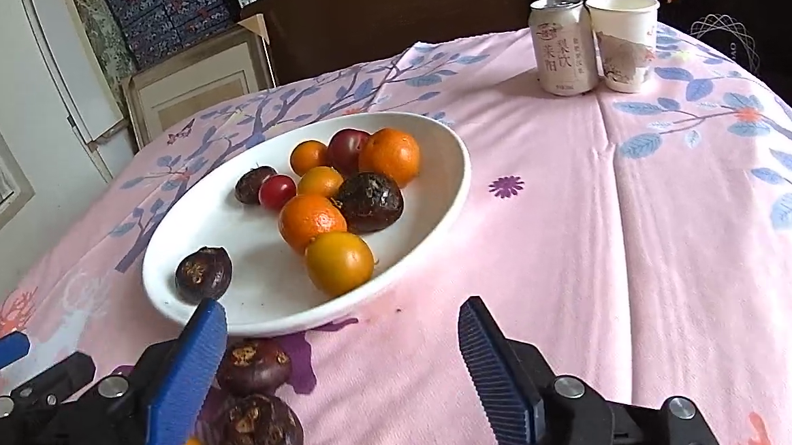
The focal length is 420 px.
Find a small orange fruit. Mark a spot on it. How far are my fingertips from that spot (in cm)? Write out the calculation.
Where the fingertips would meet: at (347, 312), depth ≈ 12.9 cm
Small orange fruit: at (308, 216), depth ≈ 25.6 cm
Ahead = object depth - fingertip depth = 25.6 - 12.9 = 12.7 cm
Right of the fingertips ≈ -2.3 cm
Down from the fingertips ≈ -2.5 cm
Total distance = √(ahead² + right² + down²) = √(12.7² + (-2.3)² + (-2.5)²) = 13.1 cm
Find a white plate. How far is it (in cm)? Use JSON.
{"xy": [271, 296], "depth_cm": 26.0}
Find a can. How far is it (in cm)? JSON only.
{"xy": [558, 22], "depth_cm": 32.1}
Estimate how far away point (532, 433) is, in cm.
6.5
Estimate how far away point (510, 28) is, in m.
1.007
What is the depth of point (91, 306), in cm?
33.4
